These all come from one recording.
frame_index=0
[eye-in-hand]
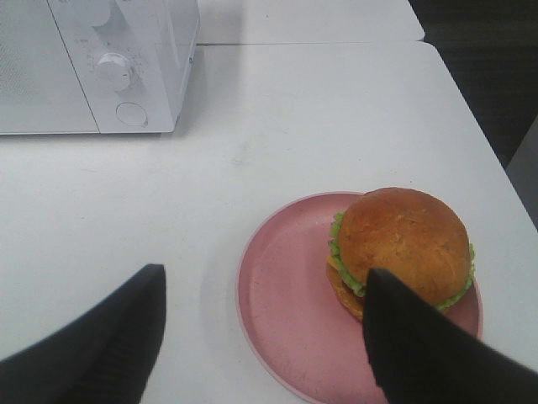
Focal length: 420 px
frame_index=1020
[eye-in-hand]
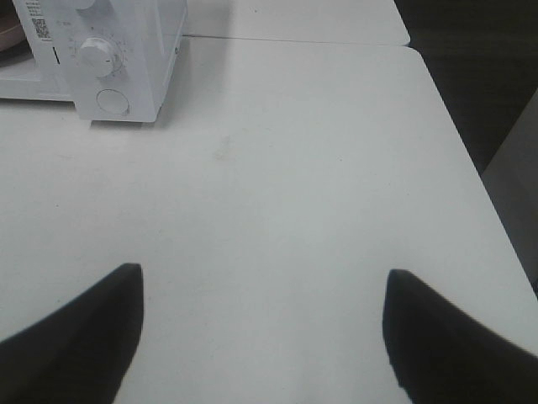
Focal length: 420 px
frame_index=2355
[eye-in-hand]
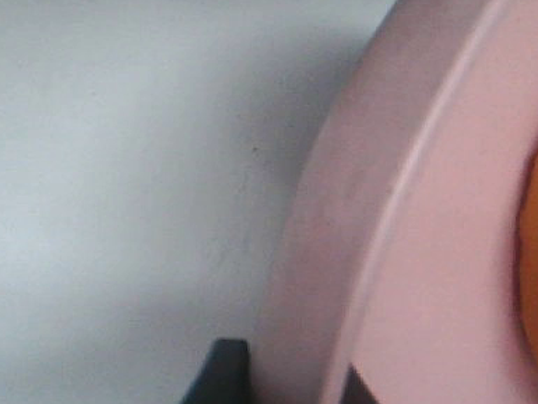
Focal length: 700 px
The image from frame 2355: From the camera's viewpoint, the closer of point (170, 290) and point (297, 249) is point (297, 249).
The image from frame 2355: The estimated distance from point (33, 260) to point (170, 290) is 4.3 cm.
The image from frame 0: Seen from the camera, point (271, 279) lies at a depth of 40.0 cm.
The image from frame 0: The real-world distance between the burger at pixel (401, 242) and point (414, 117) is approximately 30.4 cm.
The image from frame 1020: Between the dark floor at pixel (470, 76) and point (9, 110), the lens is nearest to point (9, 110).
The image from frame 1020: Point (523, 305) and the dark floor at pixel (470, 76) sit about 181.7 cm from each other.
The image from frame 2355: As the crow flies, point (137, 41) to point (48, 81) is 2.8 cm.
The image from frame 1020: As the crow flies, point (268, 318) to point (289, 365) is 4.3 cm.
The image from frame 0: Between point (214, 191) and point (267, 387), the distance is 21.9 cm.
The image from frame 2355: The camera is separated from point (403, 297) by 12.6 cm.
